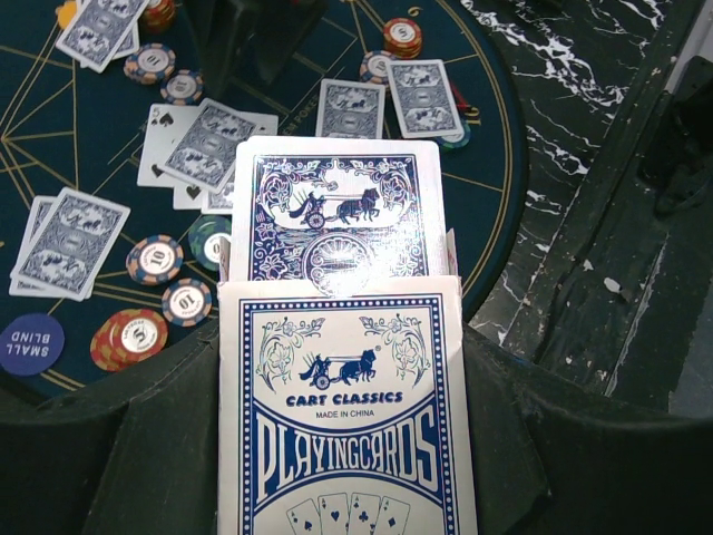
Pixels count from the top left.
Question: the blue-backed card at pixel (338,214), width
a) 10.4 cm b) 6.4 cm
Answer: b

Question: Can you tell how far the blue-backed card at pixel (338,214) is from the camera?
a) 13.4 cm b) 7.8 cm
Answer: a

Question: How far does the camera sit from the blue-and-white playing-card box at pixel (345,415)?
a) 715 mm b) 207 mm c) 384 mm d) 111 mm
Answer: d

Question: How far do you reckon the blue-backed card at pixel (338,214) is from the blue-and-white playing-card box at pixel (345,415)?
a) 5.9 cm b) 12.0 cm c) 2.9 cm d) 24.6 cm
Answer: a

